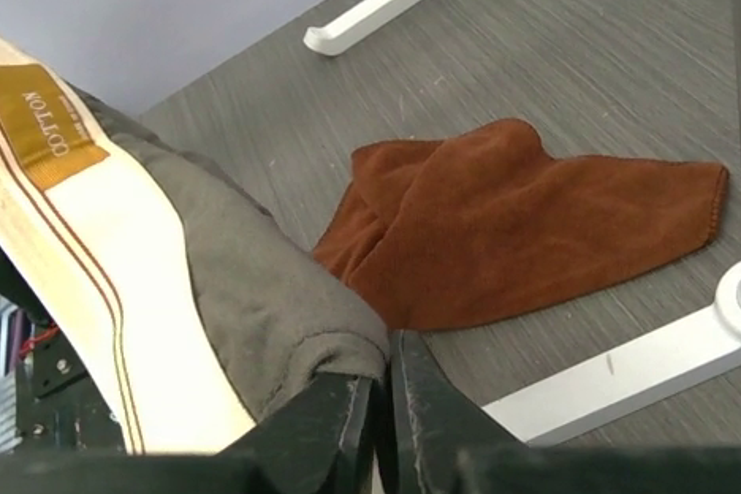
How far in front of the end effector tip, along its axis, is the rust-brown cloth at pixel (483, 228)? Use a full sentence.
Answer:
In the gripper's forward direction, the gap from the tips to the rust-brown cloth at pixel (483, 228) measures 20.7 cm.
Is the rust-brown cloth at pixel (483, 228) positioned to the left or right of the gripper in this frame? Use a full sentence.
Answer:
To line up with the rust-brown cloth at pixel (483, 228), the gripper must shift right.
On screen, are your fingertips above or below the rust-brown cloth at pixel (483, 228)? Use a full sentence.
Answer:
The fingertips appear below the rust-brown cloth at pixel (483, 228) in the picture.
